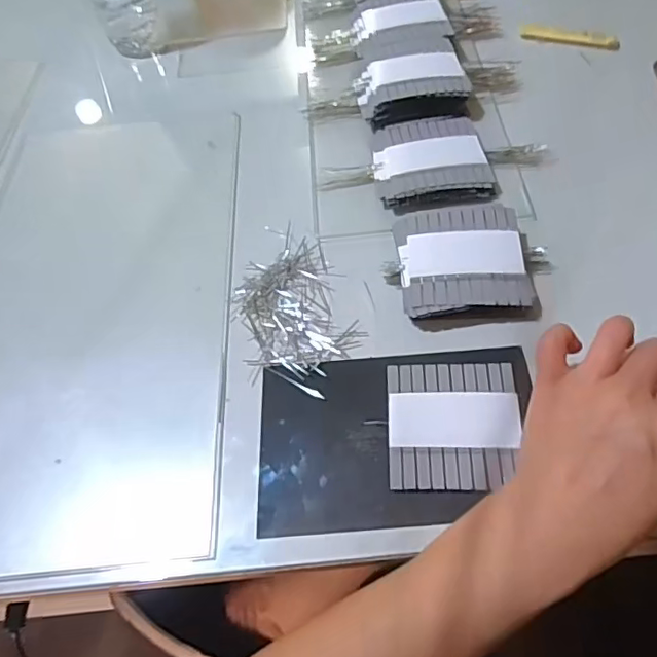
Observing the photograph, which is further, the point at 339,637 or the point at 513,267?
the point at 513,267

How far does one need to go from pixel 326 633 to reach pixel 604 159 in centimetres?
39.8

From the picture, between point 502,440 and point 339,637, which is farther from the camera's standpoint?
point 502,440

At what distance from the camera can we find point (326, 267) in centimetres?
42.5

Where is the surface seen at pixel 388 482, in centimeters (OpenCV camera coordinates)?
(3.5, 8.8, 34.0)

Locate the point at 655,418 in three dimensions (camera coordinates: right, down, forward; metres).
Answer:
(0.164, 0.044, 0.286)

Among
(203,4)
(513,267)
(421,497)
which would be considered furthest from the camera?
(203,4)

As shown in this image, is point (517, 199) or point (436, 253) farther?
point (517, 199)

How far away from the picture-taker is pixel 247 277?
0.42 m

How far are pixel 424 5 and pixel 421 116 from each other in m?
0.14

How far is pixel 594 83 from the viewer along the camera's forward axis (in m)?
0.49

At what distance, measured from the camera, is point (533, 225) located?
0.43m

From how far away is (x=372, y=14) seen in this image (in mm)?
534

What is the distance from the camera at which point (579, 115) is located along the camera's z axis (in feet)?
1.56

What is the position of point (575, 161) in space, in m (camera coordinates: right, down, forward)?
(0.204, -0.138, 0.454)

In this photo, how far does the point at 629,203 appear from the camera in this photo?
1.398ft

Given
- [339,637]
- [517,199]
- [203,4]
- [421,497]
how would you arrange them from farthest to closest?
[203,4] → [517,199] → [421,497] → [339,637]

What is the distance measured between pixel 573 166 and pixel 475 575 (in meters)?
0.33

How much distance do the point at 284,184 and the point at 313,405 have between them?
197 mm

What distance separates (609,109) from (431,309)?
0.886 ft

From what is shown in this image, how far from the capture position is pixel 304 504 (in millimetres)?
344

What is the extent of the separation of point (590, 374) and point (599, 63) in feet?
1.17

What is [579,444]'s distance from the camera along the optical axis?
0.979 feet
